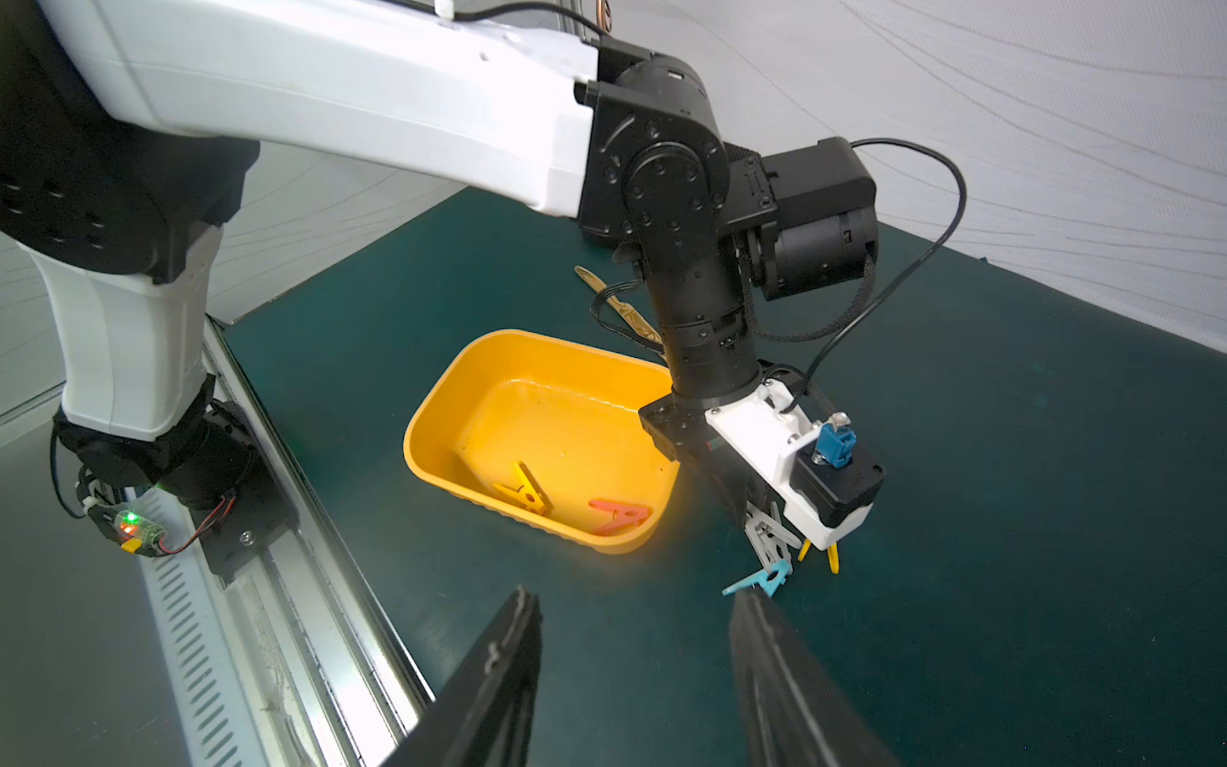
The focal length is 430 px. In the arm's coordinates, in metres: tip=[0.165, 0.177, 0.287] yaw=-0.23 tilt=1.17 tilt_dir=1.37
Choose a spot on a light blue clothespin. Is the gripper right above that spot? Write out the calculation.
Light blue clothespin: pixel (777, 576)
Going straight down, the gripper lands at: (651, 724)
Offset right in the image ≈ 0.106 m
Offset up in the image ≈ 0.090 m
Image right, in the arm's axes = (cos(yaw), sin(yaw)) = (cos(-0.23), sin(-0.23)) = (0.974, -0.228)
Image up, in the arm's axes = (-sin(yaw), cos(yaw)) = (0.228, 0.974)
Move = offset right * image right + offset up * image up = 0.106 * (0.974, -0.228) + 0.090 * (0.228, 0.974) = (0.124, 0.063) m
Target = tip + move = (0.165, 0.177) + (0.124, 0.063) = (0.289, 0.240) m
Distance to move = sqrt(0.124^2 + 0.063^2) = 0.139 m
Lined up (within 0.02 m)? 0.139 >= 0.02, so no
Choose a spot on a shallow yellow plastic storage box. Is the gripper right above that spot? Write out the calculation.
Shallow yellow plastic storage box: pixel (539, 401)
Going straight down, the gripper lands at: (651, 724)
Offset right in the image ≈ -0.114 m
Offset up in the image ≈ 0.270 m
Image right, in the arm's axes = (cos(yaw), sin(yaw)) = (cos(-0.23), sin(-0.23)) = (0.974, -0.228)
Image up, in the arm's axes = (-sin(yaw), cos(yaw)) = (0.228, 0.974)
Move = offset right * image right + offset up * image up = -0.114 * (0.974, -0.228) + 0.270 * (0.228, 0.974) = (-0.049, 0.289) m
Target = tip + move = (0.165, 0.177) + (-0.049, 0.289) = (0.116, 0.466) m
Distance to move = sqrt((-0.049)^2 + 0.289^2) = 0.293 m
Lined up (within 0.02 m)? 0.293 >= 0.02, so no
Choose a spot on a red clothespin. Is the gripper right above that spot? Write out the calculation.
Red clothespin: pixel (628, 512)
Going straight down, the gripper lands at: (651, 724)
Offset right in the image ≈ -0.014 m
Offset up in the image ≈ 0.145 m
Image right, in the arm's axes = (cos(yaw), sin(yaw)) = (cos(-0.23), sin(-0.23)) = (0.974, -0.228)
Image up, in the arm's axes = (-sin(yaw), cos(yaw)) = (0.228, 0.974)
Move = offset right * image right + offset up * image up = -0.014 * (0.974, -0.228) + 0.145 * (0.228, 0.974) = (0.019, 0.144) m
Target = tip + move = (0.165, 0.177) + (0.019, 0.144) = (0.184, 0.321) m
Distance to move = sqrt(0.019^2 + 0.144^2) = 0.145 m
Lined up (within 0.02 m)? 0.145 >= 0.02, so no
